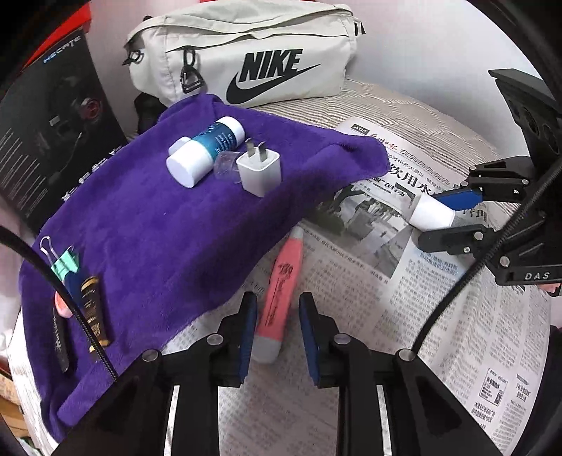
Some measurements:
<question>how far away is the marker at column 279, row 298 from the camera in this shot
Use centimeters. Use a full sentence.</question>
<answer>The camera's distance to the marker at column 279, row 298 comes out to 11.8 centimeters.</answer>
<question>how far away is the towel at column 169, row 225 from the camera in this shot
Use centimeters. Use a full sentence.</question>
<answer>The camera's distance to the towel at column 169, row 225 comes out to 16.1 centimeters.</answer>
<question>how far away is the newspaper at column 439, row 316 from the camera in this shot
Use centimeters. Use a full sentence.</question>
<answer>The camera's distance to the newspaper at column 439, row 316 comes out to 10.9 centimeters.</answer>
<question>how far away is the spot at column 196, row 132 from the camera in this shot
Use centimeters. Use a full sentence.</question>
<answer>The camera's distance to the spot at column 196, row 132 comes out to 22.7 centimeters.</answer>
